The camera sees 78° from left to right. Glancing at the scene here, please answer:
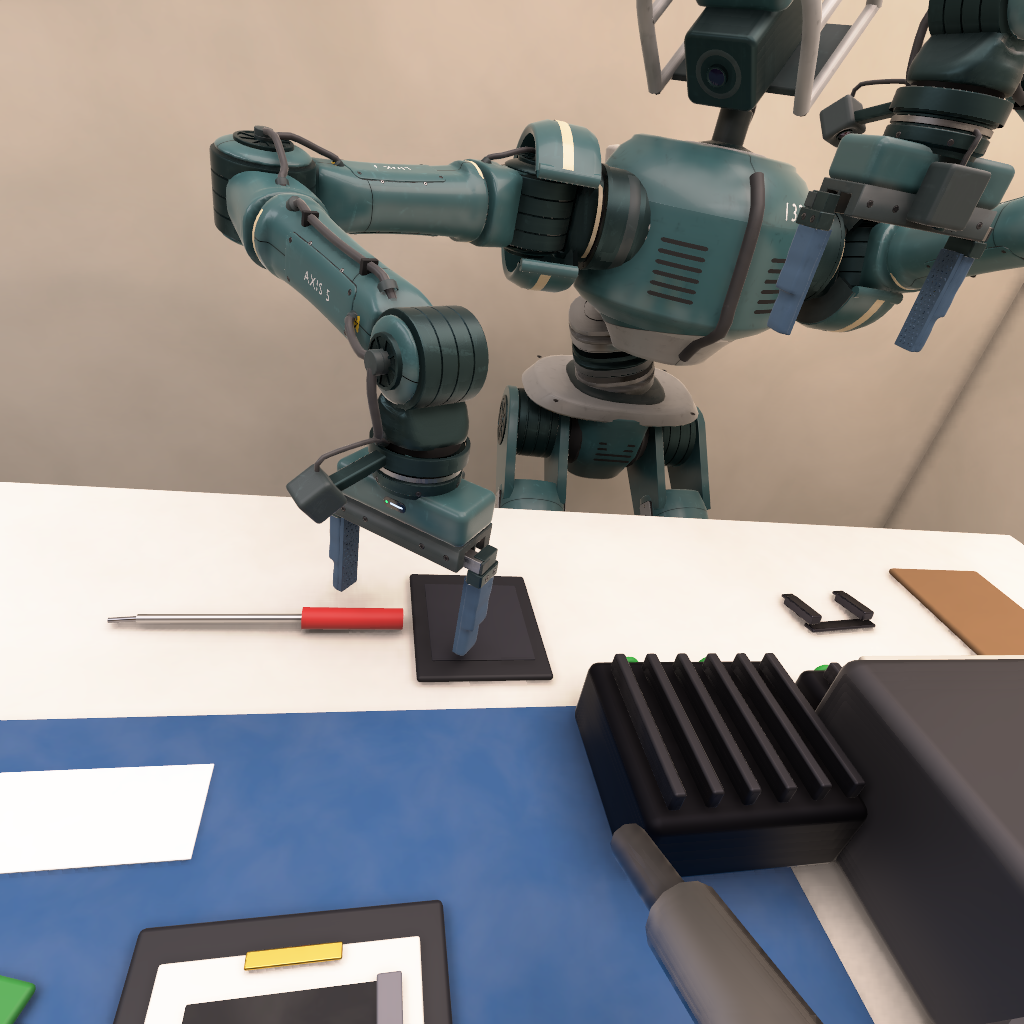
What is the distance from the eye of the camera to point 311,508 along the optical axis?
37.5 centimetres

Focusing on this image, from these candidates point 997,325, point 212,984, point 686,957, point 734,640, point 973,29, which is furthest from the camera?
point 997,325

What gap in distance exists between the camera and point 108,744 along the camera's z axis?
0.393 m

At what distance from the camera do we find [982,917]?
31.2 centimetres

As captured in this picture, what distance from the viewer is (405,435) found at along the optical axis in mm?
400

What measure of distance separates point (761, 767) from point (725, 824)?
0.049 m

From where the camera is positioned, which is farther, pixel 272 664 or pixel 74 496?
pixel 74 496

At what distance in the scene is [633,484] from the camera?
1.147 metres

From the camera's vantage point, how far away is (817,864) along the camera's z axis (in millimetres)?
411

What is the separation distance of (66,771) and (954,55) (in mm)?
692

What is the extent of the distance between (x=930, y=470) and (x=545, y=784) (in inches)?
61.45

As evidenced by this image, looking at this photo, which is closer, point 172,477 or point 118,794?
point 118,794

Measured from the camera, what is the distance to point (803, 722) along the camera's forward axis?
424 millimetres

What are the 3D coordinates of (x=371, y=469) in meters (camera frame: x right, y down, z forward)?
(-0.090, -0.027, 0.404)

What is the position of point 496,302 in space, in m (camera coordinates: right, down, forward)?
(-0.029, -0.397, 1.192)

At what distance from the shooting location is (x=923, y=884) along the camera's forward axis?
0.345 meters

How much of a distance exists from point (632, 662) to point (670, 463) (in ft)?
2.405

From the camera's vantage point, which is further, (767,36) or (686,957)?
(767,36)

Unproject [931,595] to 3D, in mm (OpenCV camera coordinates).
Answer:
(472, 94, 708)

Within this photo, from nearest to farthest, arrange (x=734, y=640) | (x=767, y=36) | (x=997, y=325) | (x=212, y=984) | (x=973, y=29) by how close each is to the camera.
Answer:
(x=212, y=984) < (x=973, y=29) < (x=734, y=640) < (x=767, y=36) < (x=997, y=325)

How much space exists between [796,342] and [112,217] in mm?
1303

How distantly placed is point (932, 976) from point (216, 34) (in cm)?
128.3

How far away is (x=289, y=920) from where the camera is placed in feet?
1.055
